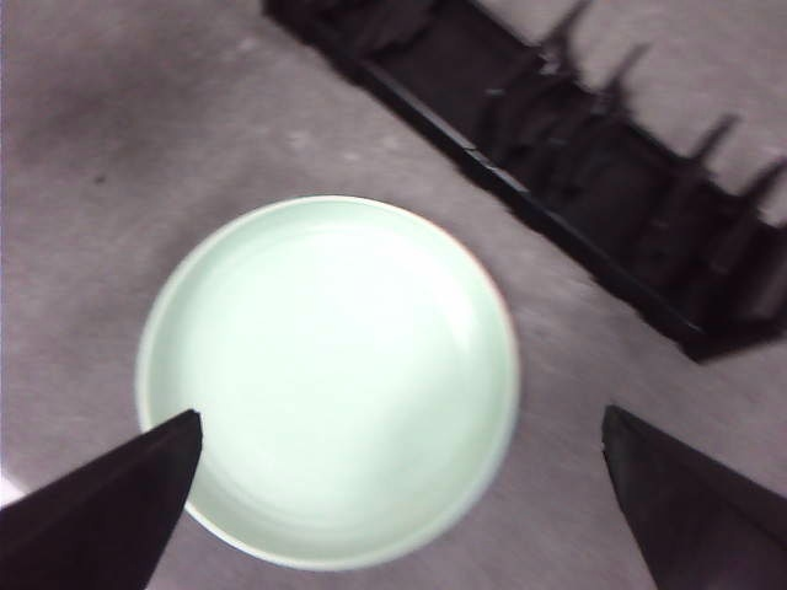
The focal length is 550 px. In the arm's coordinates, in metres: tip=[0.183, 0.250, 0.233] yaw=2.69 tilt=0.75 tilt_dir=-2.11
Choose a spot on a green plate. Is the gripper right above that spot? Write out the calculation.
Green plate: at (326, 381)
Where the gripper would land: (372, 476)
Offset right in the image ~ -0.029 m
Offset up in the image ~ 0.053 m
Image right, in the arm's axes = (cos(yaw), sin(yaw)) = (cos(2.69), sin(2.69)) = (-0.900, 0.436)
Image up, in the arm's axes = (-sin(yaw), cos(yaw)) = (-0.436, -0.900)
Move = offset right * image right + offset up * image up = -0.029 * (-0.900, 0.436) + 0.053 * (-0.436, -0.900) = (0.003, -0.060) m
Goal = tip + move = (0.183, 0.250) + (0.003, -0.060) = (0.186, 0.190) m
Length of the move = sqrt(0.003**2 + (-0.060)**2) = 0.060 m
Lined up (within 0.02 m)? 0.060 >= 0.02, so no
